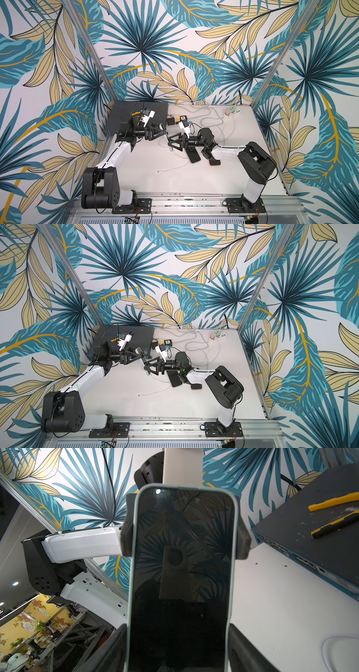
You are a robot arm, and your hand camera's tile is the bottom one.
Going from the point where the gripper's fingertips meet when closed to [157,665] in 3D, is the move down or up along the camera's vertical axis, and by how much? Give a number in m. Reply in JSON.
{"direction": "down", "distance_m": 0.017}

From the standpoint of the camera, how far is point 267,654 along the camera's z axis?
0.236 m

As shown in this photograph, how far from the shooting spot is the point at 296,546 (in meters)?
0.313

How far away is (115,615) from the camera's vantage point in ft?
1.066

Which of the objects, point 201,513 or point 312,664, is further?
point 312,664

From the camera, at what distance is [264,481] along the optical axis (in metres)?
0.479

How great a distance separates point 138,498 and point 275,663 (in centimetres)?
31.9

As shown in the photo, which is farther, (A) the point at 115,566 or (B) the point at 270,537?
(A) the point at 115,566

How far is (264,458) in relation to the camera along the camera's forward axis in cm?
45.2

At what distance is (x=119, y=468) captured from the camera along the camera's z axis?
1.629 ft

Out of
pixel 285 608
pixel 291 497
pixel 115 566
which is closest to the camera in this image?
pixel 285 608

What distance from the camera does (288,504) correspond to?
1.485 ft

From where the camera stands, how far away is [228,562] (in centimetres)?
8.7

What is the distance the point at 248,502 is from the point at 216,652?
1.864 feet

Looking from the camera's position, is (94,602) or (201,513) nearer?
(201,513)

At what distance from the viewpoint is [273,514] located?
1.576ft

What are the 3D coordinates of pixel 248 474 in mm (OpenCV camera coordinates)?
(271, -295, 473)

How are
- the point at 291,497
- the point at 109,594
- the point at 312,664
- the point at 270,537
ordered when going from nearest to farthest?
the point at 312,664 → the point at 109,594 → the point at 270,537 → the point at 291,497

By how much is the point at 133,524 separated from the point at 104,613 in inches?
12.64

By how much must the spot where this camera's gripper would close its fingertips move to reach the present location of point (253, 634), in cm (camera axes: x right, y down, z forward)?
(16.7, 10.5, 18.0)

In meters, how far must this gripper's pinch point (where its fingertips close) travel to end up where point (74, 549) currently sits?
0.272

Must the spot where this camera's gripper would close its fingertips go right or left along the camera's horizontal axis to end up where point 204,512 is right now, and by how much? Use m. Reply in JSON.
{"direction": "right", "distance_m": 0.018}

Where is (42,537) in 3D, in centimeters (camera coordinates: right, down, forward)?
(-27.3, -4.0, 25.5)

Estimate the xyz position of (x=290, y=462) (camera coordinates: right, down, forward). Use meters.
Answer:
(0.410, -0.323, 0.452)

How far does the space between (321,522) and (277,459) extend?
0.287m

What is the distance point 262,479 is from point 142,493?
57.6 cm
